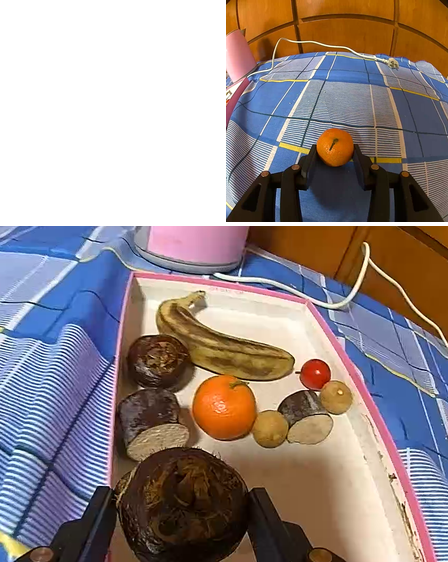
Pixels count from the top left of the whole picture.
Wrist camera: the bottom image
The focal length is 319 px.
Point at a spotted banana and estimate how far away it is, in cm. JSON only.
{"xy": [223, 347], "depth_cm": 22.2}
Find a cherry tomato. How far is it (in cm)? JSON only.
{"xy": [314, 374], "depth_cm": 23.7}
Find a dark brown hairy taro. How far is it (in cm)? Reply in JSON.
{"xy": [182, 510], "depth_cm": 9.6}
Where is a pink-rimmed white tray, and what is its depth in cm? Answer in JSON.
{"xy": [378, 432], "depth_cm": 20.0}
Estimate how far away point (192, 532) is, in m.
0.092
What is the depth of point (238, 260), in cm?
36.5
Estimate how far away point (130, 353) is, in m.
0.211
